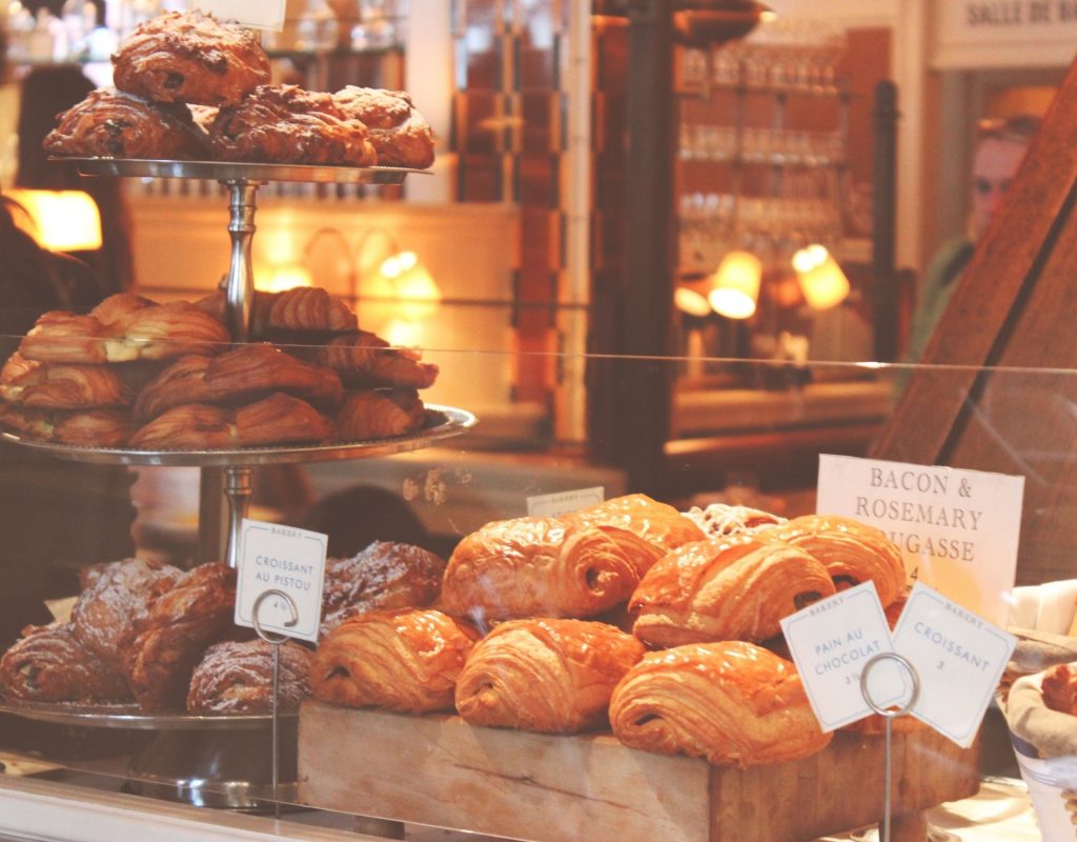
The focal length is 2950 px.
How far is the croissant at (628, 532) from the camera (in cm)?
153.1
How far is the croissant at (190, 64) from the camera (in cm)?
178.2
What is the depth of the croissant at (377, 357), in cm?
164.3
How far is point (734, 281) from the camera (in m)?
4.218
